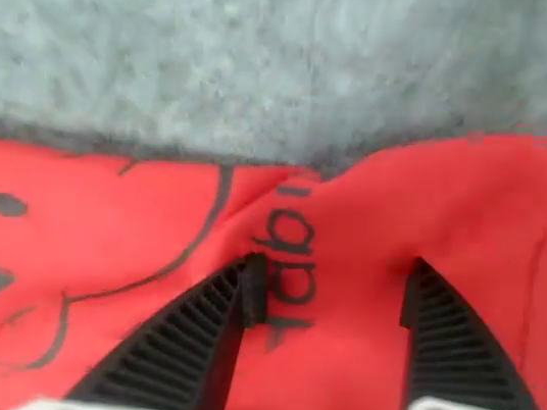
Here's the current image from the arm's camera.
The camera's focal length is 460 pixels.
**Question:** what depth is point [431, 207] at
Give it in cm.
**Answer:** Point [431, 207] sits about 12 cm away.

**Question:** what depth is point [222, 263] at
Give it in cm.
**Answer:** Point [222, 263] sits about 12 cm away.

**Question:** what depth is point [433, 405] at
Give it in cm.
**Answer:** Point [433, 405] sits about 7 cm away.

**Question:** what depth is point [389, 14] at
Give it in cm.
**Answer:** Point [389, 14] sits about 11 cm away.

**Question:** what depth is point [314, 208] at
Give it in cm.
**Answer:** Point [314, 208] sits about 12 cm away.

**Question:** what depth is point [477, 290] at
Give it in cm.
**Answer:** Point [477, 290] sits about 12 cm away.

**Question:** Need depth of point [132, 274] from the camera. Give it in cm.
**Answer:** 13 cm or so.

